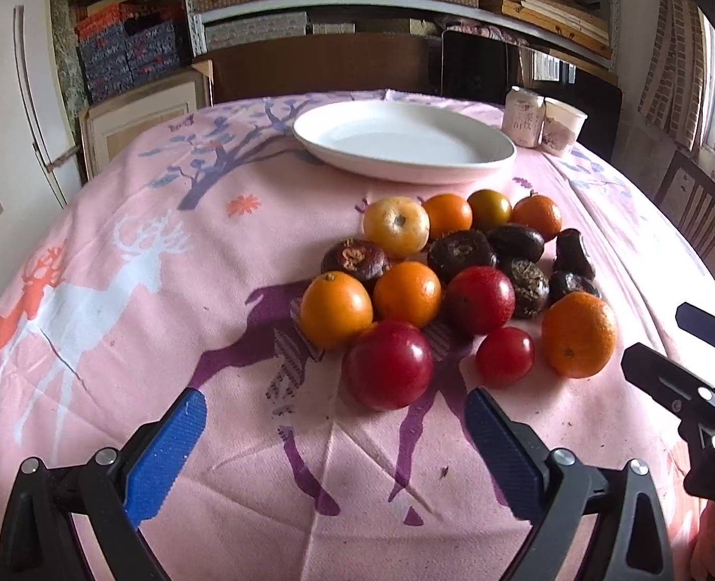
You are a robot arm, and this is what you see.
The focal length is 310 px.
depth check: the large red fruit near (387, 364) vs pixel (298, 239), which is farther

Pixel (298, 239)

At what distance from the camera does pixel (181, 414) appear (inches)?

3.3 inches

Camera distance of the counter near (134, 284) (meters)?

0.189 meters

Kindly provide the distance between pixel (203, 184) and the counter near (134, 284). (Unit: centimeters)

14.7 centimeters

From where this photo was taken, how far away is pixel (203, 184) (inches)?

11.4 inches

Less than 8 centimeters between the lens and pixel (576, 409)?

No

